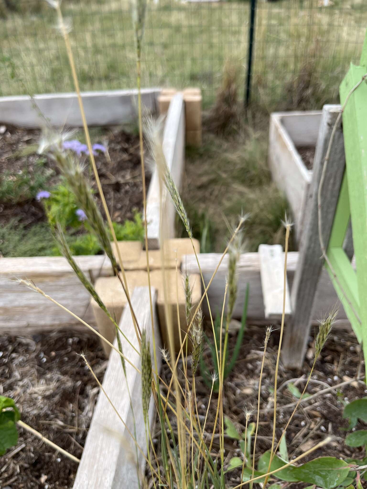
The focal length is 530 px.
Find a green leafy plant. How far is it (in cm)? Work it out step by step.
Location: (213, 348)
Edges: (207, 385), (249, 286)
Size in the image = √((249 − 207)² + (385 − 286)²) = 108 px
Actual size ≈ 21.1 cm
Distance = focal length × actual size ÷ size in the image = 530 × 21.1 ÷ 108 = 103.5 cm
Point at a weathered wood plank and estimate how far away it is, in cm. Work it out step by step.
Location: (311, 238)
Edges: (291, 365), (337, 107)
Size in the image = √((337 − 291)² + (365 − 107)²) = 262 px
Actual size ≈ 51.8 cm
Distance = focal length × actual size ÷ size in the image = 530 × 51.8 ÷ 262 = 104.8 cm
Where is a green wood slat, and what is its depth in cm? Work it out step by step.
Location: (345, 285)
Edges: (334, 248), (360, 342)
Size in the image = √((360 − 334)² + (342 − 248)²) = 98 px
Actual size ≈ 17.2 cm
Distance = focal length × actual size ÷ size in the image = 530 × 17.2 ÷ 98 = 93.0 cm
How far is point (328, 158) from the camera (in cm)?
94.2
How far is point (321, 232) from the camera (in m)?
0.989
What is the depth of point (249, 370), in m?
1.177
